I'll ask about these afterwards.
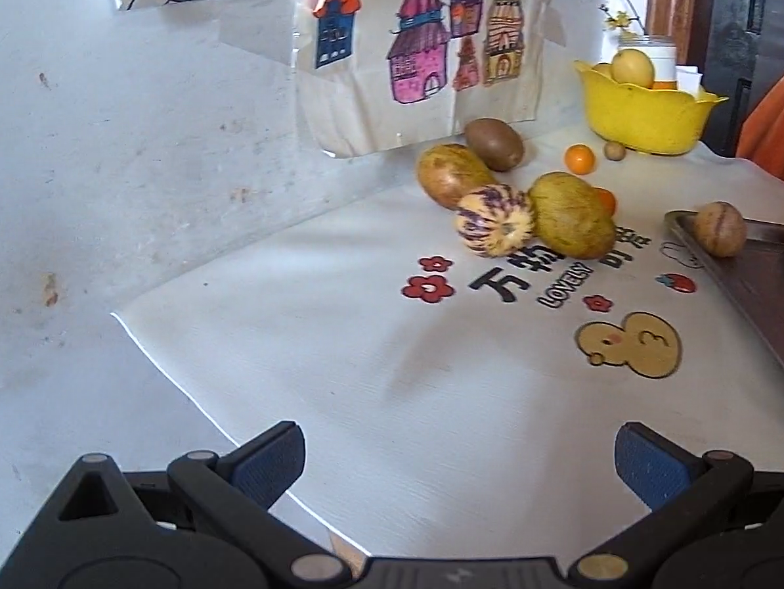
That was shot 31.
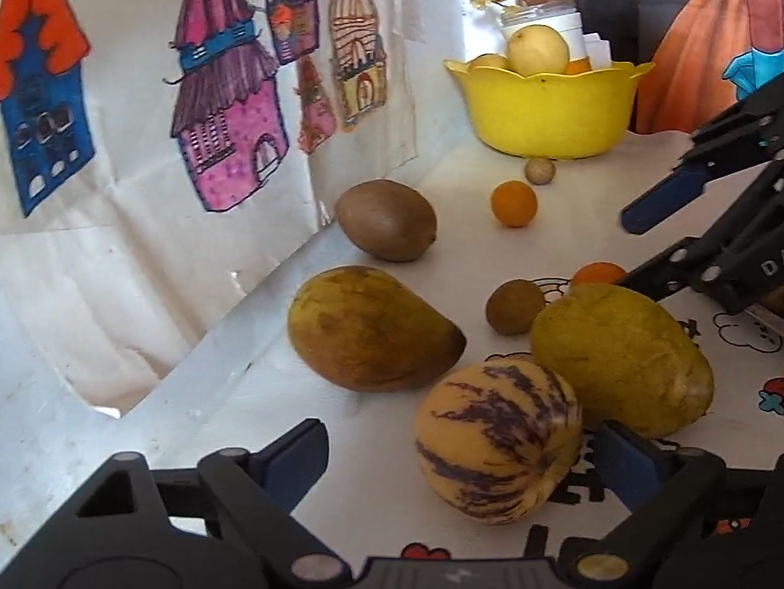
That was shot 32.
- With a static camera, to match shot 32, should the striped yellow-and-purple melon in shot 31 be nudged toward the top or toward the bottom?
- toward the bottom
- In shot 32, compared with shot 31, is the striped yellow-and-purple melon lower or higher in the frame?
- lower
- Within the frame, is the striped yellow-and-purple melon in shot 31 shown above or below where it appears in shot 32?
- above
